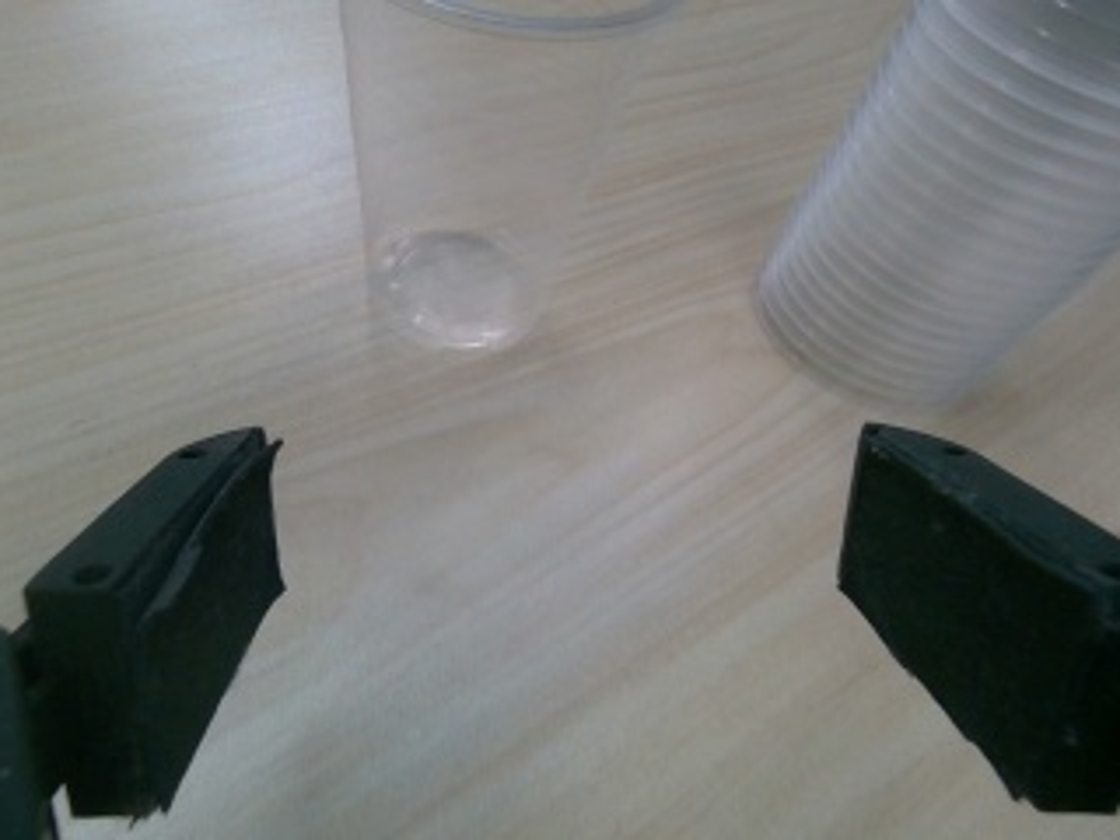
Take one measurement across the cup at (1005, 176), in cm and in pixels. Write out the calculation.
Physical span ≈ 6.7 cm
Edges: (887, 57), (1097, 268)
Span in the image = sqrt((1097 - 887)^2 + (268 - 57)^2) = 298 px
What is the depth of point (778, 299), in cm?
21.6
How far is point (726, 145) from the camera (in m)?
0.278
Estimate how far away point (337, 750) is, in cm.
14.1
